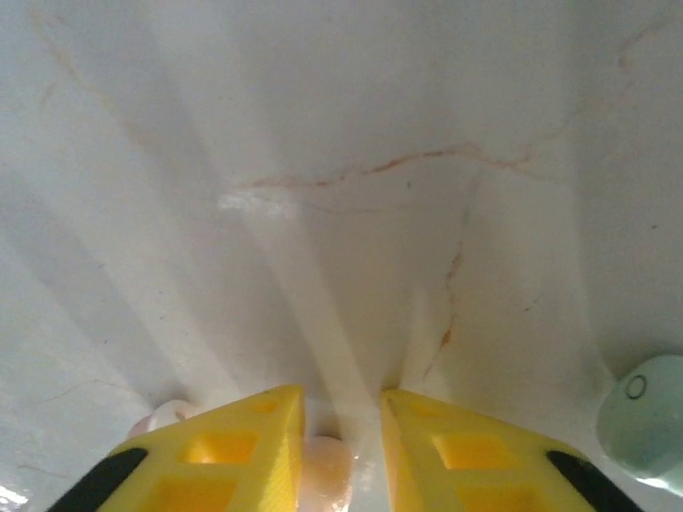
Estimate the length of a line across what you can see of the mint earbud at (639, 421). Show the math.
True span: about 1.7 cm
Opposite edges: (639, 366), (639, 480)
Apparent span = 480 - 366 = 114 px
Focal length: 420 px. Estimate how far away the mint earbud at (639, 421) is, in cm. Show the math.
Distance from the camera = focal length * true span / apparent span = 420 * 1.7 / 114 = 6.3 cm
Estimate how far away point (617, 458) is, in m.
0.065
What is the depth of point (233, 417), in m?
0.074
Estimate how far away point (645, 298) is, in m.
0.062
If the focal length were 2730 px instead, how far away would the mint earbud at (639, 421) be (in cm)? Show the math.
Distance from the camera = focal length * true span / apparent span = 2730 * 1.7 / 114 = 40.7 cm
